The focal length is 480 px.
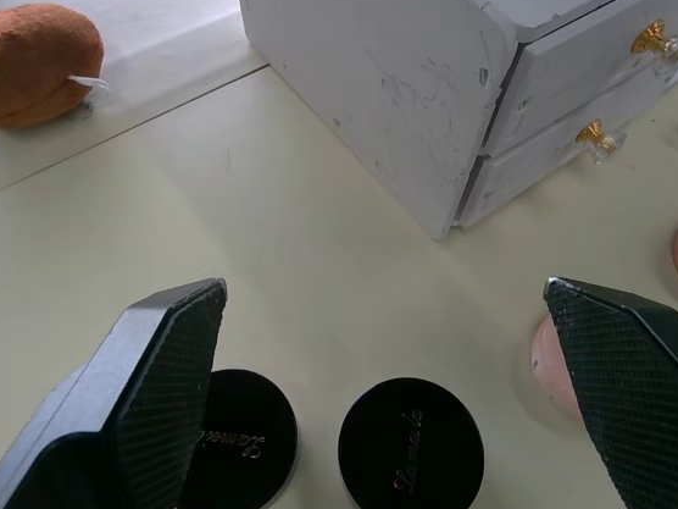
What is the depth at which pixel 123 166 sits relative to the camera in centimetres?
26.8

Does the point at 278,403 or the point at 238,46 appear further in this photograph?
the point at 238,46

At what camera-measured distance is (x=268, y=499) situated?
0.531ft

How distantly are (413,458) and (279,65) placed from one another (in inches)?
9.29

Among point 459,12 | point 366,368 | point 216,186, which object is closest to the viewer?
point 459,12

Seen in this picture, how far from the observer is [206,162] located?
0.883ft

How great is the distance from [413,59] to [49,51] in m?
0.20

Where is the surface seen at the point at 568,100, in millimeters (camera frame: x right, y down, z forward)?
(91, -61, 187)

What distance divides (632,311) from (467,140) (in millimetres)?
120

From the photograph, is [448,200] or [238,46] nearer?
[448,200]

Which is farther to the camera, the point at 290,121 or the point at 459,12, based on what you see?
the point at 290,121

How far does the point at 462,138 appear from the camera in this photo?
183 millimetres

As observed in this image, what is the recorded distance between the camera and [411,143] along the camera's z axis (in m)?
0.21

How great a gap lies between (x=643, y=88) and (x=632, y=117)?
31mm

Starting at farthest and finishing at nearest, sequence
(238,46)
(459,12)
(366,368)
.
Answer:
(238,46) > (366,368) > (459,12)

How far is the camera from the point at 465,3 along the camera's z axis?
14.7cm

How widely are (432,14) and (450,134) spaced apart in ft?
0.15

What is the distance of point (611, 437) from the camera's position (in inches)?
3.14

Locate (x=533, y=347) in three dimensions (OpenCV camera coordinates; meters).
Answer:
(0.086, 0.041, 0.210)

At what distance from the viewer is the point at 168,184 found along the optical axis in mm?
261

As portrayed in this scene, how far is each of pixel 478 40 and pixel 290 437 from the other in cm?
14.7

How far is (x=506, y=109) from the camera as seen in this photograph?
0.17 meters

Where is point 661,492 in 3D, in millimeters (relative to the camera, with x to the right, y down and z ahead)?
(46, 34, 67)
